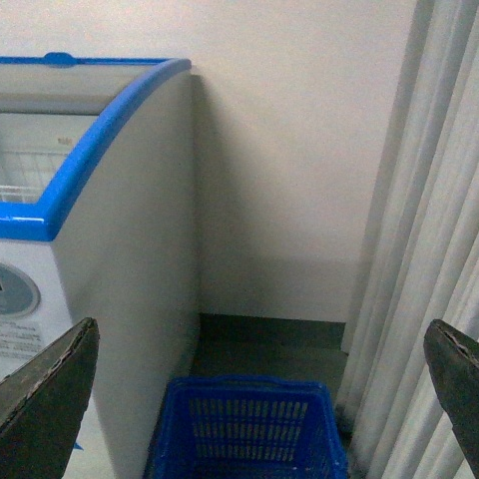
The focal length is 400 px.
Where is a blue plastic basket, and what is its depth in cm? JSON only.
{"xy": [229, 426], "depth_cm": 84.1}
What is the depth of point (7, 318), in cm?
39.7
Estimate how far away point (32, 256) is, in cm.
35.1
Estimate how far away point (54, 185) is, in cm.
36.7
